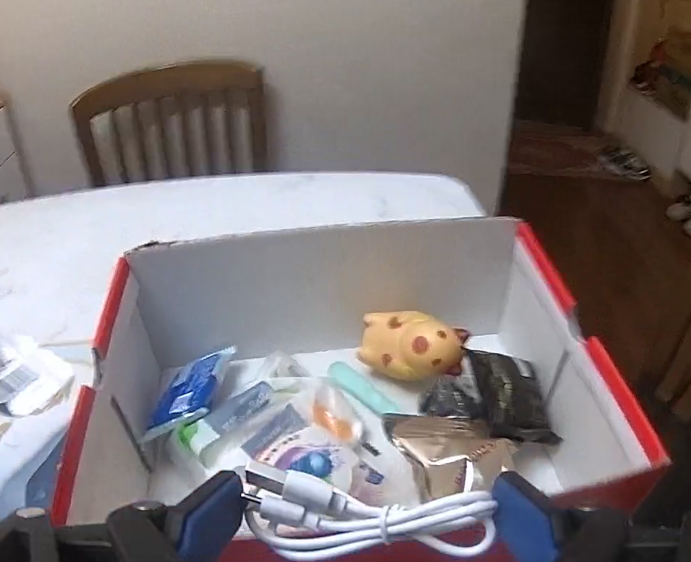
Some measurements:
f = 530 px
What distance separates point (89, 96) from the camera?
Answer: 1.041 metres, roughly.
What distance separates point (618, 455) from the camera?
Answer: 0.238 metres, roughly.
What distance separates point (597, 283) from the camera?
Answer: 1.725 metres, roughly.
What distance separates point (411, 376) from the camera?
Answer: 0.357 metres, roughly.
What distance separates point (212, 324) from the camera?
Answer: 0.380 metres, roughly.
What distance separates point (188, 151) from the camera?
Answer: 1.241 metres, roughly.
